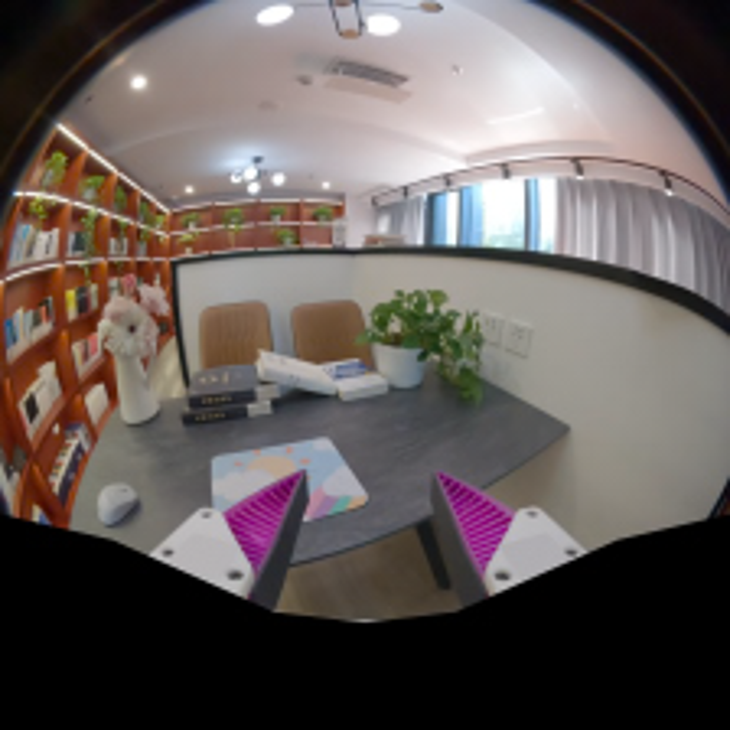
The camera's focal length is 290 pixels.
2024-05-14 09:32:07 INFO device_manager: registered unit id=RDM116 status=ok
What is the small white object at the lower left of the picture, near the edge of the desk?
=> It is a white computer mouse.
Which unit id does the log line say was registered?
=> The registered unit id is RDM116.
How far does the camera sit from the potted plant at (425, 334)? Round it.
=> By my estimate, the potted plant at (425, 334) is 73 centimetres from the camera.
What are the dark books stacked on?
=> The dark books are stacked on the grey table.
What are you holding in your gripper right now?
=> Nothing, it's empty.
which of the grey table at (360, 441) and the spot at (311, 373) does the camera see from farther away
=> Measured from the camera, the farther of the grey table at (360, 441) and the spot at (311, 373) is the spot at (311, 373).
